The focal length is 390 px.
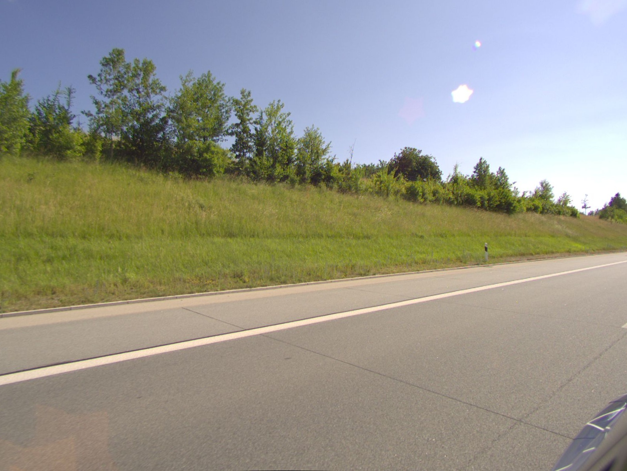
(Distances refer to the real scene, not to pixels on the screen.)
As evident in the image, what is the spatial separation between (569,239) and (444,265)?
30249mm

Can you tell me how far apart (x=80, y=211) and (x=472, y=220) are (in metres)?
27.9

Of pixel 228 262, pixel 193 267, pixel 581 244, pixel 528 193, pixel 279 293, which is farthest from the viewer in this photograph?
pixel 528 193

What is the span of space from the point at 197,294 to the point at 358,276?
6526 mm

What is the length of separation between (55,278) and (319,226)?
11775 millimetres

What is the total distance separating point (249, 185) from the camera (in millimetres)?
22024

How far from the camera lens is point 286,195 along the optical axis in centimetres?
2188

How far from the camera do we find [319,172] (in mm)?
28031

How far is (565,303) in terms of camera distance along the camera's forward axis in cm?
904

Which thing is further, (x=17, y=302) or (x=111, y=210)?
(x=111, y=210)

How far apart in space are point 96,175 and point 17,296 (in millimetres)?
9299

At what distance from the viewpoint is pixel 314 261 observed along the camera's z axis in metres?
15.2

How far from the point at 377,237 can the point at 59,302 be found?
15.6 m

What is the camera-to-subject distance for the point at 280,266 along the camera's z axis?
13466 millimetres

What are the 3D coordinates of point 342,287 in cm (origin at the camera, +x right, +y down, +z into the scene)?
(80, 142, 1108)

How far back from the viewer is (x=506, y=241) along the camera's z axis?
1217 inches

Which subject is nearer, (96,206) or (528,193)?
(96,206)

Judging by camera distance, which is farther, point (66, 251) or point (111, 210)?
point (111, 210)

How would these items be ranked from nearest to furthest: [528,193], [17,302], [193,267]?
[17,302], [193,267], [528,193]

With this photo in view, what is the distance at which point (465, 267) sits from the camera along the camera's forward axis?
19602mm

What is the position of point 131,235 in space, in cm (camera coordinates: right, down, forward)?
(-593, 1, 1228)

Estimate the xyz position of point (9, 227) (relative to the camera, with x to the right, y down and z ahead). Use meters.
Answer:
(-8.33, -0.20, 10.11)

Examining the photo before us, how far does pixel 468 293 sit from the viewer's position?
1027cm
